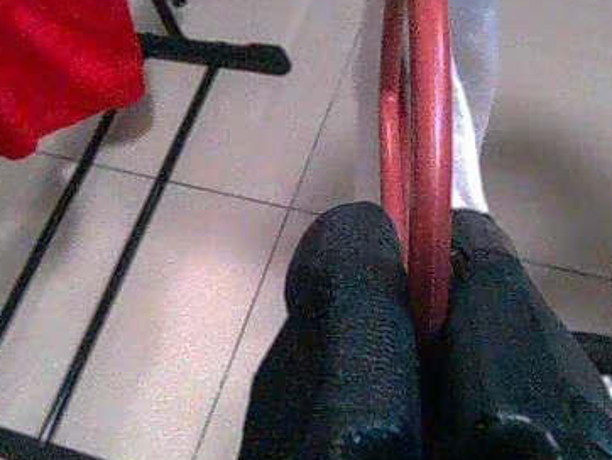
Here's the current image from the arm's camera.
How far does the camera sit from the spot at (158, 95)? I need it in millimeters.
1120
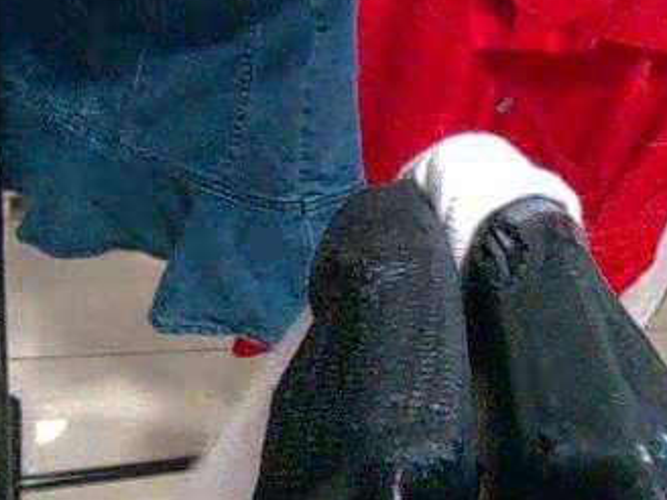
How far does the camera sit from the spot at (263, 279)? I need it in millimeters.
592
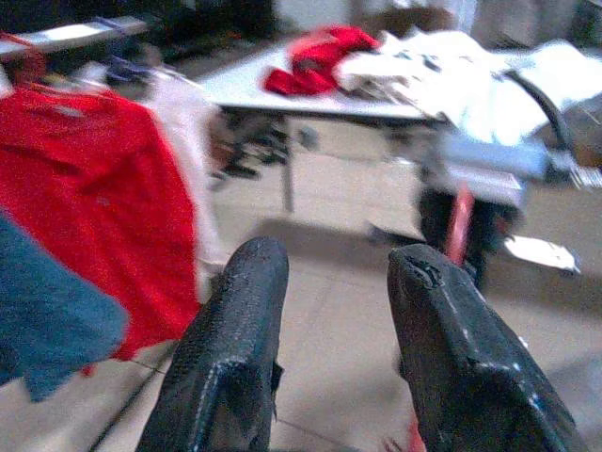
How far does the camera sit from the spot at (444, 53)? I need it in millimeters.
945
